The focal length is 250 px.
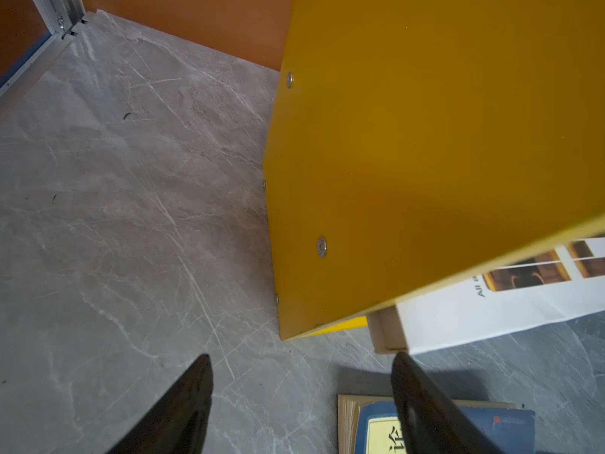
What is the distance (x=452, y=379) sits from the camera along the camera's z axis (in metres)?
0.276

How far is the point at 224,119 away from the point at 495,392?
1.464 ft

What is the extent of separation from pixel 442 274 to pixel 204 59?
43.5cm

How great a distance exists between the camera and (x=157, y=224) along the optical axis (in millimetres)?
260

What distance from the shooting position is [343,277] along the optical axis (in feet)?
0.388

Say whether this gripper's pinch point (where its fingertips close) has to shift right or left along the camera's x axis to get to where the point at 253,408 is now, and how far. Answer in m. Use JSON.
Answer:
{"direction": "left", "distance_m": 0.042}

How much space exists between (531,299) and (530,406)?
0.862ft

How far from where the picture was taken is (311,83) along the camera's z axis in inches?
5.86

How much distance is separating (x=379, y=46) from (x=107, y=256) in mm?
268

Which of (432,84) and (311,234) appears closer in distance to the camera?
(432,84)

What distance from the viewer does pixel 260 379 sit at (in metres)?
0.230

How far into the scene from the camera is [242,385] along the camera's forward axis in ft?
0.735

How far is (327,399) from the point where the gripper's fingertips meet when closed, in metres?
0.175

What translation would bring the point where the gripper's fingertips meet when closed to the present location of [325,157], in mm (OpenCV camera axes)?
(12, -84, 38)

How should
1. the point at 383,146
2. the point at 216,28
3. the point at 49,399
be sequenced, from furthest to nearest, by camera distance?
1. the point at 216,28
2. the point at 49,399
3. the point at 383,146

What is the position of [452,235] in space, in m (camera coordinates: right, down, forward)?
(0.036, 0.002, 0.062)

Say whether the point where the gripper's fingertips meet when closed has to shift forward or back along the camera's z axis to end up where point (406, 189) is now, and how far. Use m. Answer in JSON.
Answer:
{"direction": "back", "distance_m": 0.019}

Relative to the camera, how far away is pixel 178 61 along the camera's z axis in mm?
361

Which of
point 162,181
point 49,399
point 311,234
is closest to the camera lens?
point 311,234

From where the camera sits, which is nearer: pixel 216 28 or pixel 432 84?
pixel 432 84

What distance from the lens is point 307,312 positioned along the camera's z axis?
0.167 meters

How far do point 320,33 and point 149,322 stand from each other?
0.243m

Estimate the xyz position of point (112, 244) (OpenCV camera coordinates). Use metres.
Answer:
(-0.179, 0.015, 0.241)

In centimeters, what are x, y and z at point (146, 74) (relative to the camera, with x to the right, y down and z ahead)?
(-20.6, -18.8, 33.4)

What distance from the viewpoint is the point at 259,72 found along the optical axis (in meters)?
0.399

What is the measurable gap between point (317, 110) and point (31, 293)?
0.265 metres

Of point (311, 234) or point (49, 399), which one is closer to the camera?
point (311, 234)
